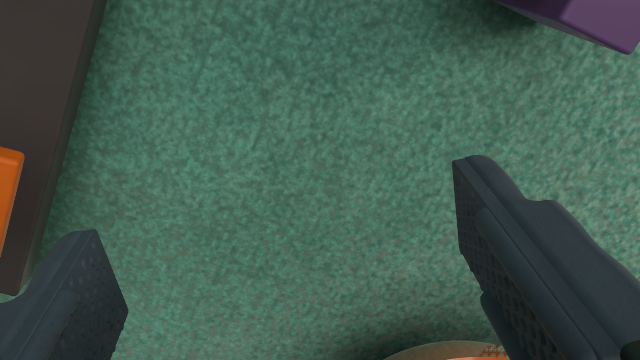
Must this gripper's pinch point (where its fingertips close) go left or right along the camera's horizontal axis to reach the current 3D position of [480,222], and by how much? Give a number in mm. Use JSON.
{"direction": "right", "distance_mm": 44}

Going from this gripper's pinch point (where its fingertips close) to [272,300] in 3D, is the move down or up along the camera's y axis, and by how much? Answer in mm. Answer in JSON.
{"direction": "down", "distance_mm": 59}

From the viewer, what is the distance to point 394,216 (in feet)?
1.080

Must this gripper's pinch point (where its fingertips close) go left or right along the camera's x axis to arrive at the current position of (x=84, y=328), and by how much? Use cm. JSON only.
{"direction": "left", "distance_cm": 4.4}

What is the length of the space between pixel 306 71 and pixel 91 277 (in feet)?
0.588

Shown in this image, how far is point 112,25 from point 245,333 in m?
0.200

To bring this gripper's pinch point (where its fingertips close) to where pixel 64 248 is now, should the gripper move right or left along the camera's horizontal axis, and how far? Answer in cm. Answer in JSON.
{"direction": "left", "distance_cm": 5.3}

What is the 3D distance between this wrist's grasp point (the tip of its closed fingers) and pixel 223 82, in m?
0.157

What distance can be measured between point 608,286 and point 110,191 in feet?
0.896

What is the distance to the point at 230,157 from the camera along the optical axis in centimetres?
30.6

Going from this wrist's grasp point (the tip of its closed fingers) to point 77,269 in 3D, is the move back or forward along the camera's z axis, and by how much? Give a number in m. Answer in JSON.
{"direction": "back", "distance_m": 0.020}

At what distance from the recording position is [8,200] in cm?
20.6

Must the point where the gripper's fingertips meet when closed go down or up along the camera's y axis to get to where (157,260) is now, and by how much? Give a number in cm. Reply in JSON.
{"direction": "down", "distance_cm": 3.2}

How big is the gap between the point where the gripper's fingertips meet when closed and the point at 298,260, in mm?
187

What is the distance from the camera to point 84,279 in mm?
133

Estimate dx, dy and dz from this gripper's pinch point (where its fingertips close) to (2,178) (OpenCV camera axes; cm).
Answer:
(-10.5, -1.6, 4.9)

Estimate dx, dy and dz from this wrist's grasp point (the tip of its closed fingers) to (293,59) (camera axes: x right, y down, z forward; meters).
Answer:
(-0.004, -0.078, 0.134)

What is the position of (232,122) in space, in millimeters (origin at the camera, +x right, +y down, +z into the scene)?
(-47, -31, 298)

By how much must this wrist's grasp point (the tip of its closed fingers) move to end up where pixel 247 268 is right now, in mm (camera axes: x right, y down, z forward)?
(-34, 37, 184)

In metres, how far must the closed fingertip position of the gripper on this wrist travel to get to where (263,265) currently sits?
0.189
